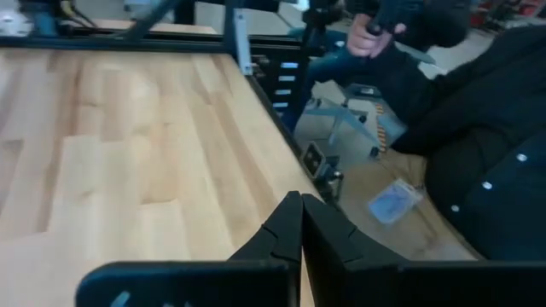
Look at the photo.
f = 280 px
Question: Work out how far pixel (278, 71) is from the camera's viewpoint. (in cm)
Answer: Approx. 78.0 centimetres.

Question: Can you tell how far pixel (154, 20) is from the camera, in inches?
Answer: Approx. 23.6 inches.

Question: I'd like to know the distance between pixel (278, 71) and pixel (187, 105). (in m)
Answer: Approx. 0.333 metres.

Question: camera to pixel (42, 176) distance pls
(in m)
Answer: Approx. 0.341 metres.

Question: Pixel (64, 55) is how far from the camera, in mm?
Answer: Approx. 548 millimetres.

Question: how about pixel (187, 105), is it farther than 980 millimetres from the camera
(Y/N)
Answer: N.

